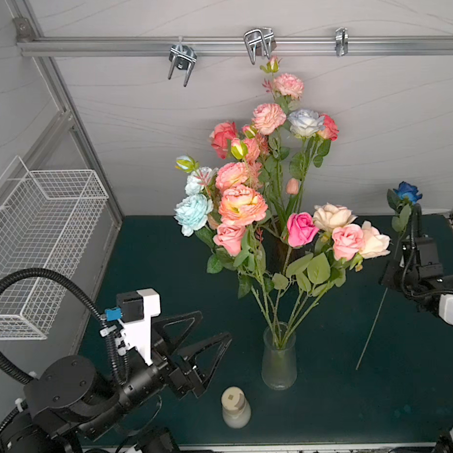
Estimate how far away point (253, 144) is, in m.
0.799
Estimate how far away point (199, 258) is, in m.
0.618
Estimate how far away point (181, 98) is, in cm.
95.2
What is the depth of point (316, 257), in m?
0.631
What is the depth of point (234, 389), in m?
0.754
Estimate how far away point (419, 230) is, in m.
0.781
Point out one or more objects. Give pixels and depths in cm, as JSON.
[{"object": "teal white flower spray", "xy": [192, 213], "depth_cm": 59.6}, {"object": "small cream rose stem", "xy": [328, 216], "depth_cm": 64.9}, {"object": "orange pink peony stem", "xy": [241, 206], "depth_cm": 55.8}, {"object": "large pink rose stem", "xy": [224, 133], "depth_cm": 83.2}, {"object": "pink ribbed glass vase", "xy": [272, 247], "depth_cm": 67.8}, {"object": "white blue rose stem", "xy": [304, 123], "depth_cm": 77.4}]
